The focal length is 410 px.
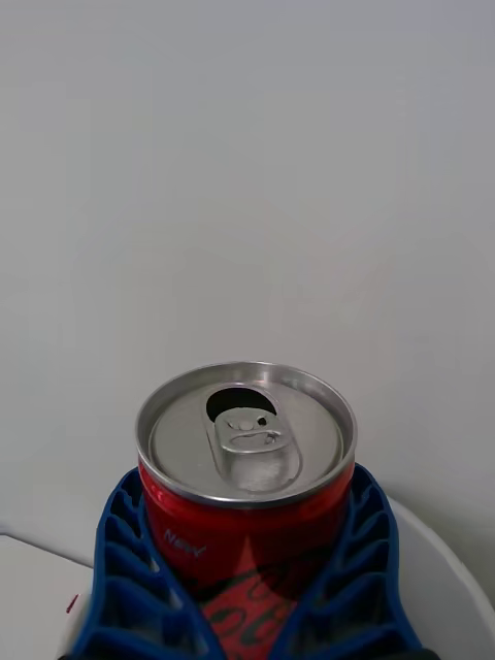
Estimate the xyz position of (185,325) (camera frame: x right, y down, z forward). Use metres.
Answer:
(-0.036, -0.005, 0.250)

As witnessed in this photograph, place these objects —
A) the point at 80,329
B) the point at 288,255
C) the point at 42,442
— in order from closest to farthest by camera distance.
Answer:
the point at 288,255 → the point at 80,329 → the point at 42,442

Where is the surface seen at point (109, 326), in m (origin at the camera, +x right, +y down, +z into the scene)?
(-0.090, -0.004, 0.273)

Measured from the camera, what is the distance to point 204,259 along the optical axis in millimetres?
227

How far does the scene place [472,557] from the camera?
25.2cm

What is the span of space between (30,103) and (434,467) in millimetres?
309

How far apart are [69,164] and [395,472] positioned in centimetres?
26.5

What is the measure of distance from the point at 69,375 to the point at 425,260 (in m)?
0.258

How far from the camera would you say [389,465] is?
24.2cm

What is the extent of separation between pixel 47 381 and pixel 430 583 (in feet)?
0.962

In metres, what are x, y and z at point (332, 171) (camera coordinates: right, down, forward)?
(0.041, -0.074, 0.185)

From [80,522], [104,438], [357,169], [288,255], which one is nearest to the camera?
[357,169]

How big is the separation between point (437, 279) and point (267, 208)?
3.47 inches

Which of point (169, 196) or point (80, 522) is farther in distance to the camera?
point (80, 522)

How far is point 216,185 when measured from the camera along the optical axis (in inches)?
8.14

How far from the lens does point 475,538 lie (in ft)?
0.801

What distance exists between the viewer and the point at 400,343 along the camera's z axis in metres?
0.206

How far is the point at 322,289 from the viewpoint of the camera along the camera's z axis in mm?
210

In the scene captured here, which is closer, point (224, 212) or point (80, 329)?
point (224, 212)

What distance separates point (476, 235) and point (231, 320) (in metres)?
0.129

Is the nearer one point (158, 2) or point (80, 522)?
point (158, 2)

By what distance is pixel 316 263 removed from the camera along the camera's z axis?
20.6 cm

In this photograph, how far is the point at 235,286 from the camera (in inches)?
8.94
